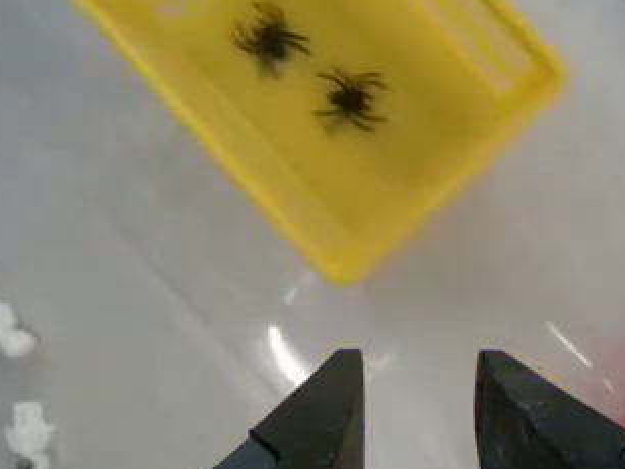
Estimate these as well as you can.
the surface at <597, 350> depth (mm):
274
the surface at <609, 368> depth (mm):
273
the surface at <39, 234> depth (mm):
315
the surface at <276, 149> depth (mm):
294
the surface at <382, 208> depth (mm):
286
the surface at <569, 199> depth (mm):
279
